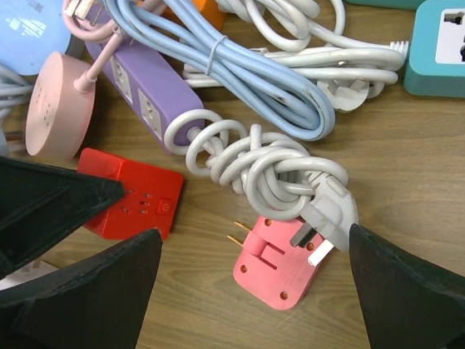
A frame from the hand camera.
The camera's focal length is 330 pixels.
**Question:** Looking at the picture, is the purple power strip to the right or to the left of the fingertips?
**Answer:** left

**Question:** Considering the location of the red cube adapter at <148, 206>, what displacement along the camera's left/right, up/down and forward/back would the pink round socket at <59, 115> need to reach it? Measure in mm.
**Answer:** 82 right; 76 down; 17 back

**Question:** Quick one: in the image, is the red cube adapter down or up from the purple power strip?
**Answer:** down

